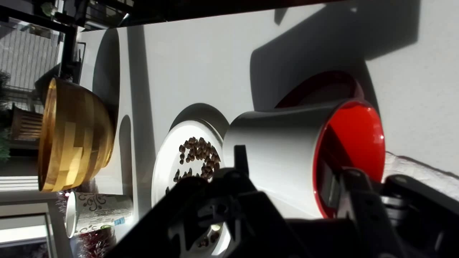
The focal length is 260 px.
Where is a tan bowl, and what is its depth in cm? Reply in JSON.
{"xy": [77, 143], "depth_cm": 62.3}
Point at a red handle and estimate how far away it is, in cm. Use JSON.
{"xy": [322, 89], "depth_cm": 24.5}
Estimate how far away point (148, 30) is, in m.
0.615
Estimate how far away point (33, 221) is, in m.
1.167
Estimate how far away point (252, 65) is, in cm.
33.4
